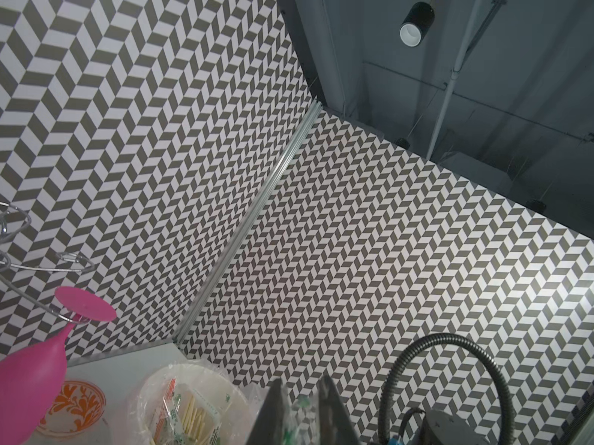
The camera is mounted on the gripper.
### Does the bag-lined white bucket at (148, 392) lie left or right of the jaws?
Left.

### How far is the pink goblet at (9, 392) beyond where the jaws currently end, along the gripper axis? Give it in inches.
5.1 in.

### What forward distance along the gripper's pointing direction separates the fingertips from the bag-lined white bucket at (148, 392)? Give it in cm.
17.8 cm.

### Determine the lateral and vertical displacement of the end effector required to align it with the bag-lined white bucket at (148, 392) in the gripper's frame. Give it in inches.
Left by 8.3 in, then down by 10.7 in.

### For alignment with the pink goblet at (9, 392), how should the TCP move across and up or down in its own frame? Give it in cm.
Left by 33.6 cm, then down by 19.8 cm.

